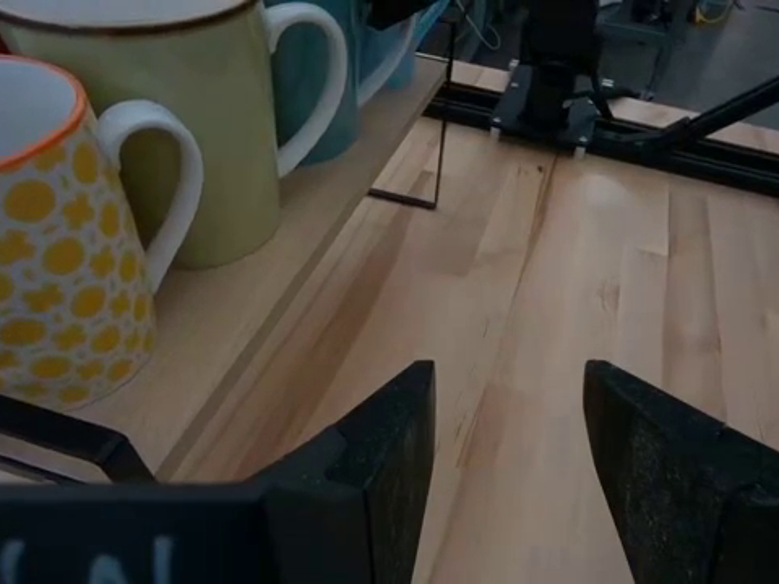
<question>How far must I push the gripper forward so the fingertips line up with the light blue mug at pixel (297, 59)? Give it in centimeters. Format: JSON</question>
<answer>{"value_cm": 18.8}</answer>
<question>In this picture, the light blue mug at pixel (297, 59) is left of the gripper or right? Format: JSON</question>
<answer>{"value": "left"}</answer>
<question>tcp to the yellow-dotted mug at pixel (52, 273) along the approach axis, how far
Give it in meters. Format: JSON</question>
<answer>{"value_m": 0.055}</answer>
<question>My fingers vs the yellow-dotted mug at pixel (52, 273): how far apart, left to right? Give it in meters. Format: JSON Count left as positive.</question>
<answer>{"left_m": 0.138}</answer>
